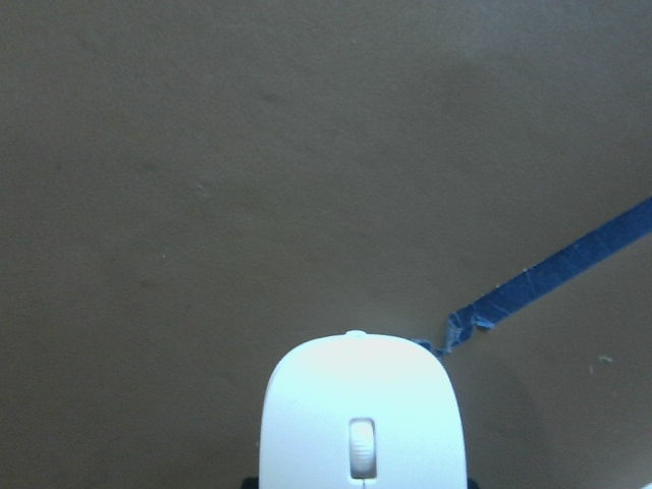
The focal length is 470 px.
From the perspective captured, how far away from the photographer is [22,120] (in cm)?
14.0

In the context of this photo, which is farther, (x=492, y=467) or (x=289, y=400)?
(x=492, y=467)

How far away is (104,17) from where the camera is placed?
13.7 cm

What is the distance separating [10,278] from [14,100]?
0.054 meters

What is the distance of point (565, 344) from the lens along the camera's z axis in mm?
150

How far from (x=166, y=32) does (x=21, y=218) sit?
7.1 centimetres

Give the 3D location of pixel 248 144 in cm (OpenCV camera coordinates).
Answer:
(-2.3, -3.1, 14.1)

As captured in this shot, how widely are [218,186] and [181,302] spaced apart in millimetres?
37

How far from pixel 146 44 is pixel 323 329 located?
0.327 feet

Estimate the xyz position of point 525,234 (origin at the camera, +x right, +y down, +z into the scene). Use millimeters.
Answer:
(61, -4, 146)

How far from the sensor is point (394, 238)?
0.145m

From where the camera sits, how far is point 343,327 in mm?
148

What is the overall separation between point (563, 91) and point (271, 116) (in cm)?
8.7

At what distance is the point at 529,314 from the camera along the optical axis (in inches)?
5.85

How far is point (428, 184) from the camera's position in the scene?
144 mm

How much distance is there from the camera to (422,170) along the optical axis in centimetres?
14.3

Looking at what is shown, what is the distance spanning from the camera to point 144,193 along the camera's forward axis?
0.143m

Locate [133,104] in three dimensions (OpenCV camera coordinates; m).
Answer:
(-0.057, -0.042, 0.140)

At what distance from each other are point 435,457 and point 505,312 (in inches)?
1.95
